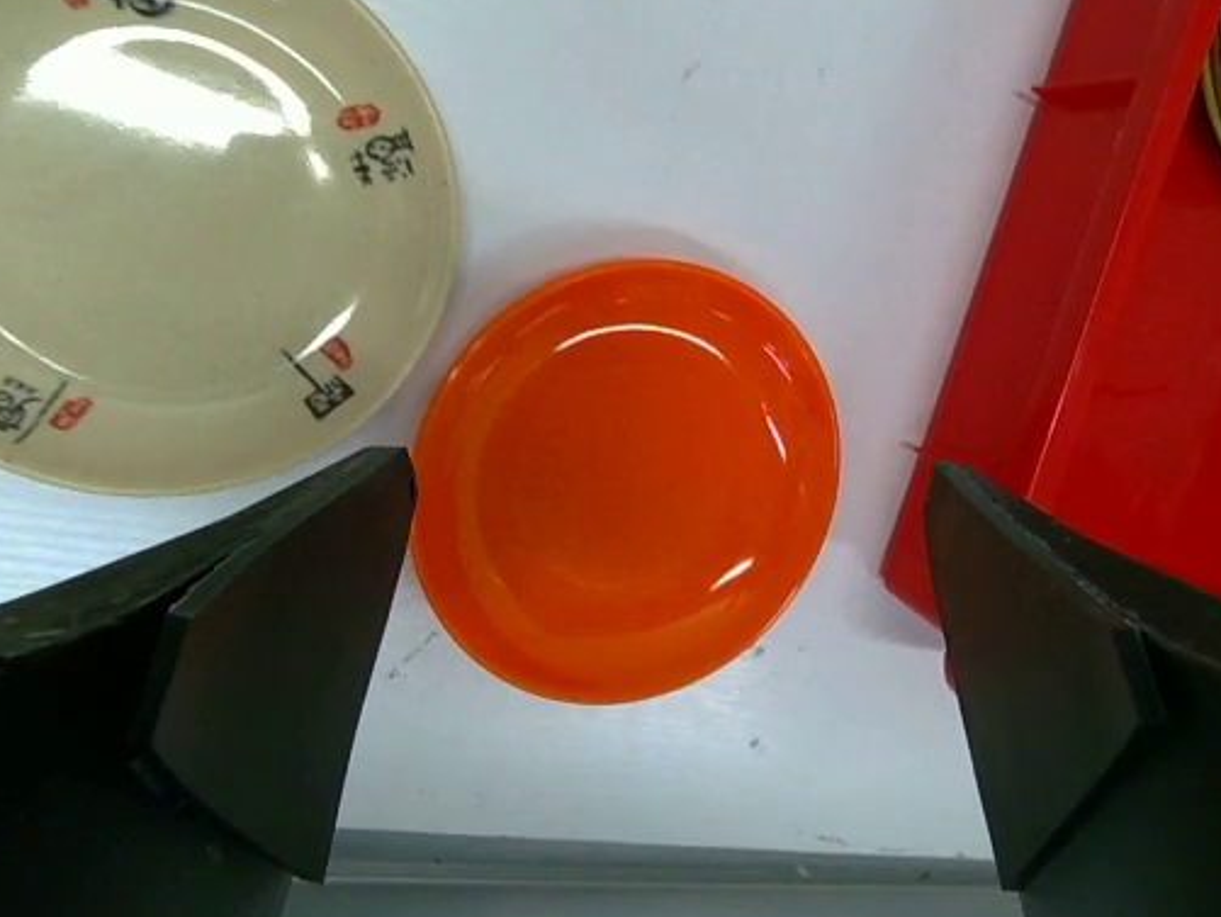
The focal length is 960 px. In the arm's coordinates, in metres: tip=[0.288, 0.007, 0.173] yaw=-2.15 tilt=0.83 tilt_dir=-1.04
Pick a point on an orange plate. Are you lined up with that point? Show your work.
Orange plate: pixel (631, 477)
Spot straight below the gripper: (464, 350)
Error right in the image ≈ 0.056 m
Error up in the image ≈ -0.048 m
Image right, in the arm's axes = (cos(yaw), sin(yaw)) = (cos(-2.15), sin(-2.15)) = (-0.547, -0.837)
Image up, in the arm's axes = (-sin(yaw), cos(yaw)) = (0.837, -0.547)
Move = error right * image right + error up * image up = 0.056 * (-0.547, -0.837) + (-0.048) * (0.837, -0.547) = (-0.071, -0.021) m
New position = tip + move = (0.288, 0.007) + (-0.071, -0.021) = (0.217, -0.014) m
Length of the move = sqrt((-0.071)^2 + (-0.021)^2) = 0.074 m
Lined up (within 0.02 m)? 0.074 >= 0.02, so no
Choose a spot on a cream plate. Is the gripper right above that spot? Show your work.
Cream plate: pixel (169, 190)
Spot straight below the gripper: (464, 350)
Error right in the image ≈ -0.076 m
Error up in the image ≈ 0.046 m
Image right, in the arm's axes = (cos(yaw), sin(yaw)) = (cos(-2.15), sin(-2.15)) = (-0.547, -0.837)
Image up, in the arm's axes = (-sin(yaw), cos(yaw)) = (0.837, -0.547)
Move = error right * image right + error up * image up = -0.076 * (-0.547, -0.837) + 0.046 * (0.837, -0.547) = (0.080, 0.038) m
New position = tip + move = (0.288, 0.007) + (0.080, 0.038) = (0.368, 0.045) m
Length of the move = sqrt(0.080^2 + 0.038^2) = 0.089 m
Lined up (within 0.02 m)? 0.089 >= 0.02, so no
